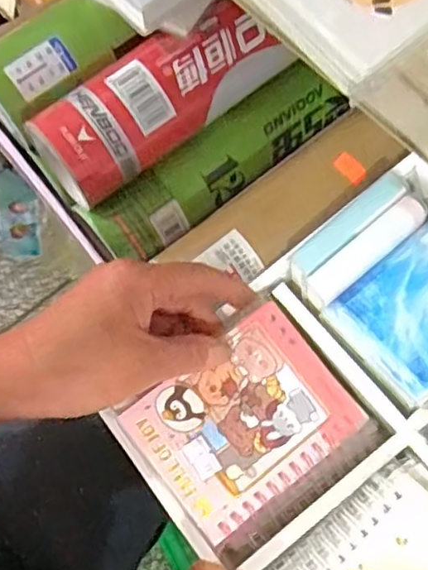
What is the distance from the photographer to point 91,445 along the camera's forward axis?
0.422 metres

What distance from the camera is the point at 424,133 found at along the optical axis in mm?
262

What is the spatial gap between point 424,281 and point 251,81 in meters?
0.182

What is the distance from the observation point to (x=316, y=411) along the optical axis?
1.171 ft

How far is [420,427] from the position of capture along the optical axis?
0.344m

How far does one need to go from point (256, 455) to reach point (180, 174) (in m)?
0.202

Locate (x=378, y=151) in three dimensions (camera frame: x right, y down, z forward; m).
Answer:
(0.113, -0.090, 0.432)

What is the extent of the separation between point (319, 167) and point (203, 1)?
127 millimetres

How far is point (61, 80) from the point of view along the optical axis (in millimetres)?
415

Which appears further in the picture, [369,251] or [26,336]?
[369,251]

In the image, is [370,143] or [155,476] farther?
[370,143]

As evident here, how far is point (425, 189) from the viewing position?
414mm

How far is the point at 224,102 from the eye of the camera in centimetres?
43.7

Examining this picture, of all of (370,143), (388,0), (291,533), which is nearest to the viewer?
(388,0)

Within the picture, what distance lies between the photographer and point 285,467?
34.5 centimetres

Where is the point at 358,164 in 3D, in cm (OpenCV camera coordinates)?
(9.7, -8.0, 42.3)

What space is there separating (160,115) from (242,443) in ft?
0.681

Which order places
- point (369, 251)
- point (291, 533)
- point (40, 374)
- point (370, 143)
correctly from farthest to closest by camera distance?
1. point (370, 143)
2. point (369, 251)
3. point (291, 533)
4. point (40, 374)

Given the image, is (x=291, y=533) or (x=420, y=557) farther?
(x=291, y=533)

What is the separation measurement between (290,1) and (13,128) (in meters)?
0.270

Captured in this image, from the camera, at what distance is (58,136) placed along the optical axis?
1.276 feet

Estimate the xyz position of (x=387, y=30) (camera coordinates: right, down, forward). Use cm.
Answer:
(6.3, -9.1, 23.0)

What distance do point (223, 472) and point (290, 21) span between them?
22.6 cm
